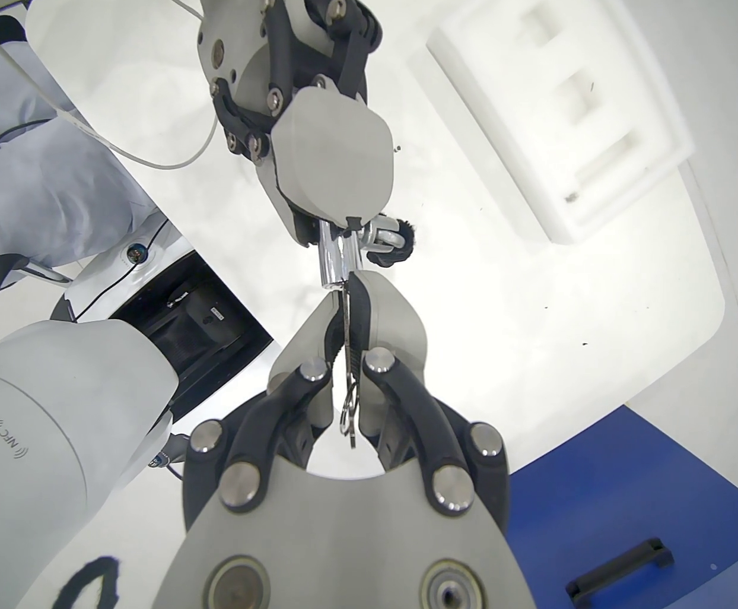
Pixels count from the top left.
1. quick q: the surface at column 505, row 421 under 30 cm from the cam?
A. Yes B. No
B.
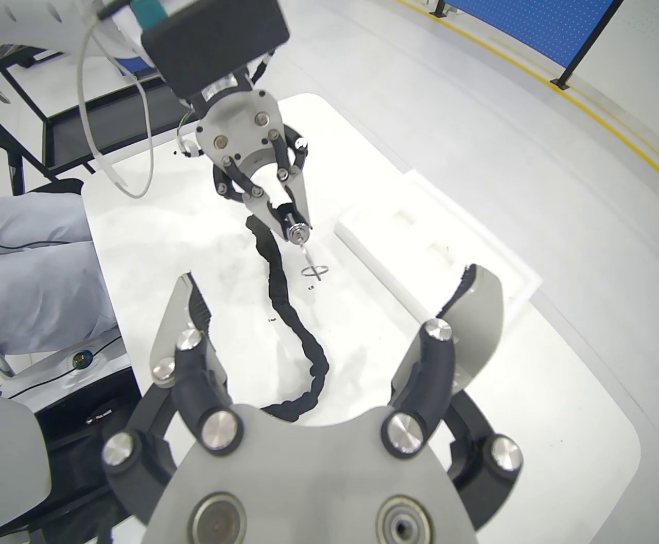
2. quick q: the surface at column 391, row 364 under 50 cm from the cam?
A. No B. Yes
B.
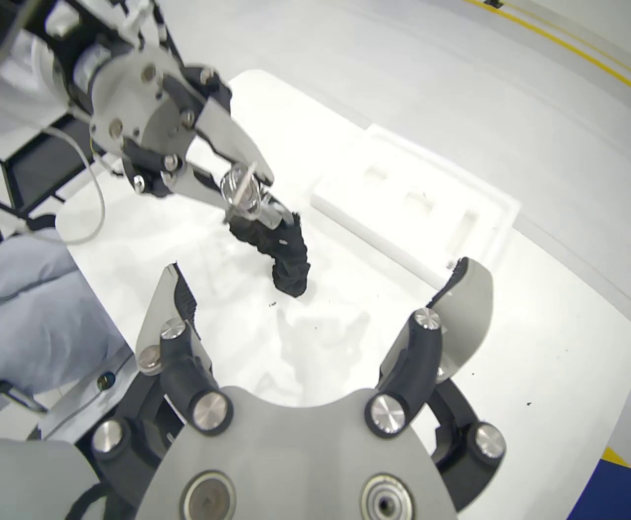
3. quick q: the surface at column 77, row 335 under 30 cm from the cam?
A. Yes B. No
B.
